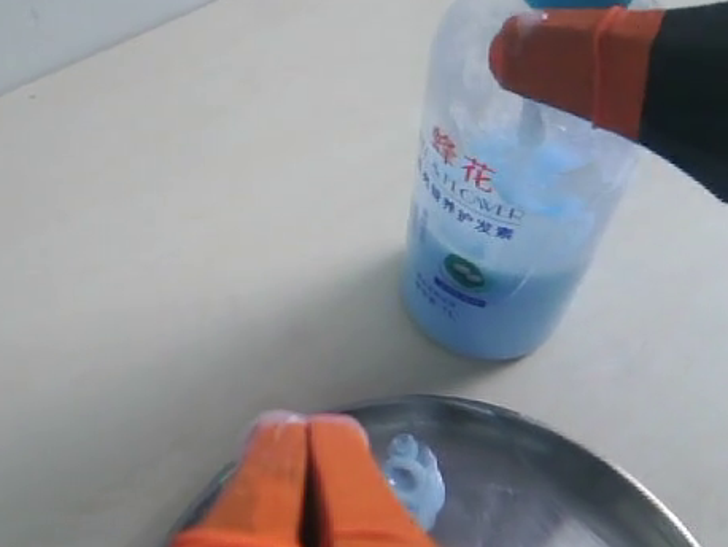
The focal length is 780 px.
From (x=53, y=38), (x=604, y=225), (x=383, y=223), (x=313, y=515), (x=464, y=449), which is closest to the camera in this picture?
(x=313, y=515)

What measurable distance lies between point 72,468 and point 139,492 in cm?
3.6

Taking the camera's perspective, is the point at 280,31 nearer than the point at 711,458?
No

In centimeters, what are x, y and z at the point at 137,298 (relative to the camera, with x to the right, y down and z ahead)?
(-12.4, 1.4, 42.1)

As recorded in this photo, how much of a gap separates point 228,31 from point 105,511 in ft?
1.066

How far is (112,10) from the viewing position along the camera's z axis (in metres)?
0.493

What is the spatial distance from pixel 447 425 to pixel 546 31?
0.673 ft

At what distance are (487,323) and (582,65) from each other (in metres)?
0.162

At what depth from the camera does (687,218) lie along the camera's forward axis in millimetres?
451

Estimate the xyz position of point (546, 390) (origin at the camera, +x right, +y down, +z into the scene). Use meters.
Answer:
(0.089, 0.058, 0.395)

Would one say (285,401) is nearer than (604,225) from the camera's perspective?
No

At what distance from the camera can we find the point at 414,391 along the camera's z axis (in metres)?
0.394

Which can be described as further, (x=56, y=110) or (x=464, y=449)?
(x=56, y=110)

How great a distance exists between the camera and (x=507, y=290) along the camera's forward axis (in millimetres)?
338

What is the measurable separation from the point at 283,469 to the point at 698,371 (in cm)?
35.2

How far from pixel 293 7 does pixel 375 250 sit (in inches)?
8.16

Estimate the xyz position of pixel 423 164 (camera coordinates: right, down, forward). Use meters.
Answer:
(0.023, -0.042, 0.305)

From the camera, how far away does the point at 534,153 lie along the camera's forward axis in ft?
0.854

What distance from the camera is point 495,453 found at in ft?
1.223

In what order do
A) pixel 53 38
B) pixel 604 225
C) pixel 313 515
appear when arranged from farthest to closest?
1. pixel 53 38
2. pixel 604 225
3. pixel 313 515

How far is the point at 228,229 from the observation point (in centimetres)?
44.6

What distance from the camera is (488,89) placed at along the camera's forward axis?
0.829 ft

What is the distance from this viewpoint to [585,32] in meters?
0.220
